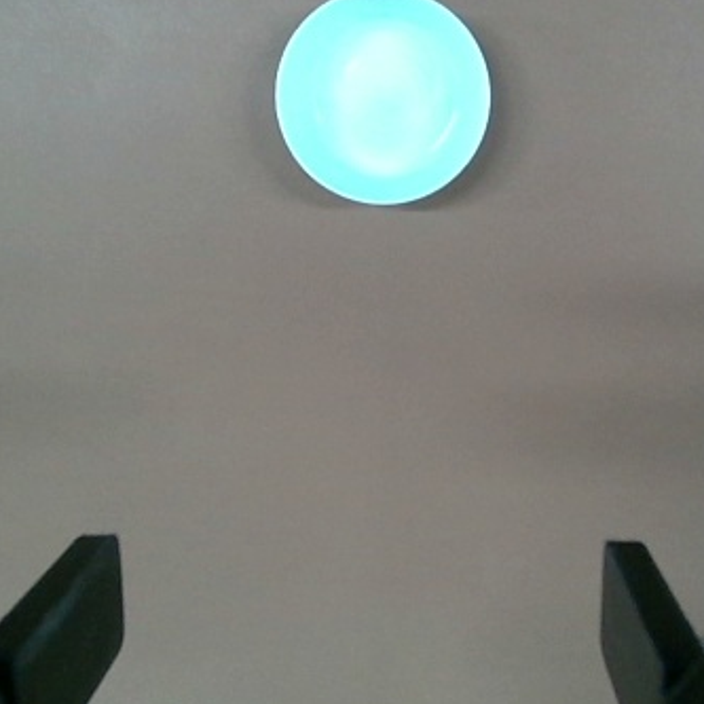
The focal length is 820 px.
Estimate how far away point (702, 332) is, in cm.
51.9
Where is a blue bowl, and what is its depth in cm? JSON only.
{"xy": [381, 98], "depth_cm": 48.5}
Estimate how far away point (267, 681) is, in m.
0.566
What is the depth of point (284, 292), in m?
0.518
